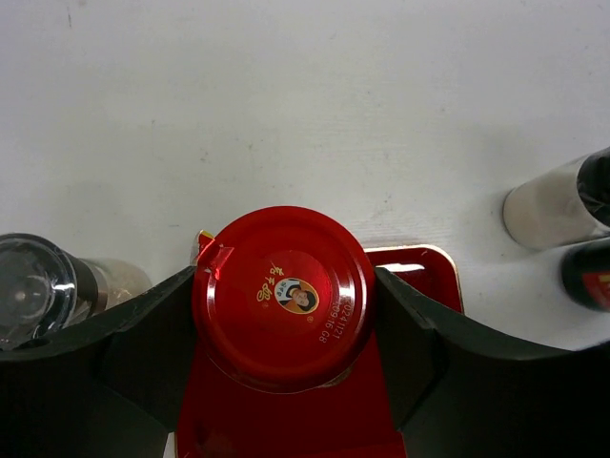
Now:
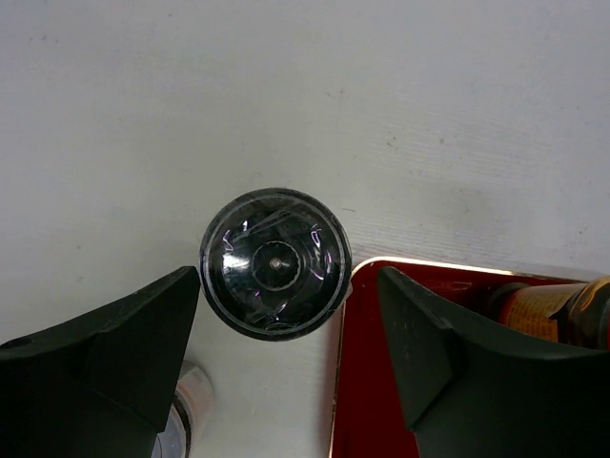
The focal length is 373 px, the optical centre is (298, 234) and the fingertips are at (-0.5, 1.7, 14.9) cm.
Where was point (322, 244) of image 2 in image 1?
[47, 272]
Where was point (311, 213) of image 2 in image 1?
[33, 249]
